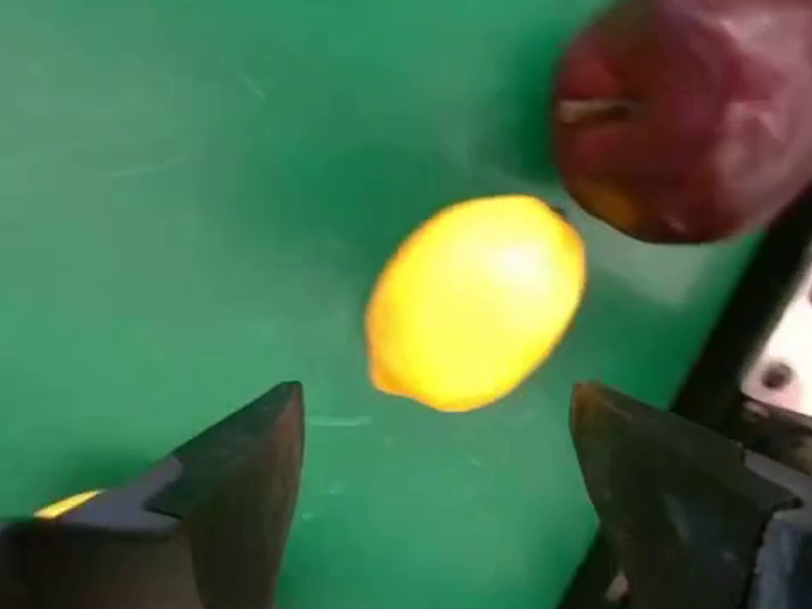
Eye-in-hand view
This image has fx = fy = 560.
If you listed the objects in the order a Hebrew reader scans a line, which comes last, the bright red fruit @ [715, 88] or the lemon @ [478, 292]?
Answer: The lemon
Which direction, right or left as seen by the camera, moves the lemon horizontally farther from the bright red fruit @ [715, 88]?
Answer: Left
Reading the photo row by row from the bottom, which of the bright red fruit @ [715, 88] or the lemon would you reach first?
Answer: The lemon
